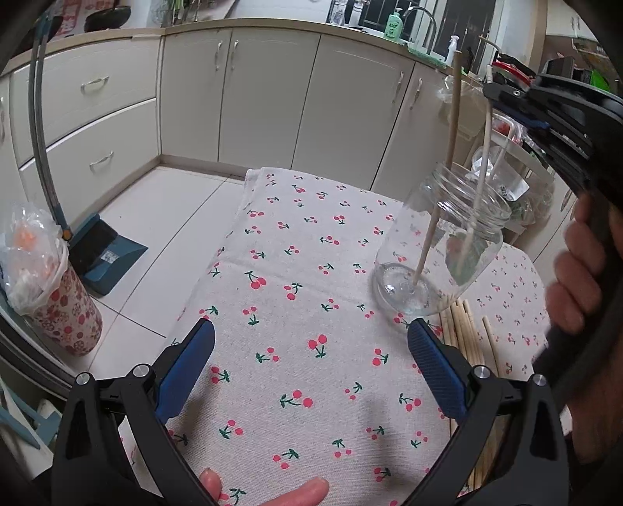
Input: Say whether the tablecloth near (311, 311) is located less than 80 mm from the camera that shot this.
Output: No.
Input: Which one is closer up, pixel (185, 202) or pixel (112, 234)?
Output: Pixel (112, 234).
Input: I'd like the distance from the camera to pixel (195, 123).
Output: About 977 mm.
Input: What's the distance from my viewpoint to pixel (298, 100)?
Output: About 859 mm.
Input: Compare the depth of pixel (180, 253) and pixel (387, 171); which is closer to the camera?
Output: Pixel (180, 253).
